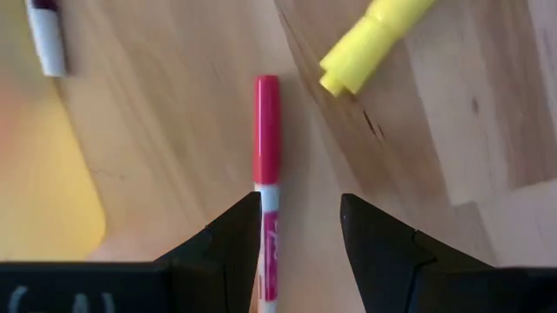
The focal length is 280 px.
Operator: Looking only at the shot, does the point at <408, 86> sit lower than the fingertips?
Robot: No.
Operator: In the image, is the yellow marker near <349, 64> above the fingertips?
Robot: Yes.
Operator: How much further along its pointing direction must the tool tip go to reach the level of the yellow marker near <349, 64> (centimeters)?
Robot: 1.2 cm.
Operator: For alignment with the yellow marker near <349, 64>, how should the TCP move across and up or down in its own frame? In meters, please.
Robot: Right: 0.015 m; up: 0.053 m.
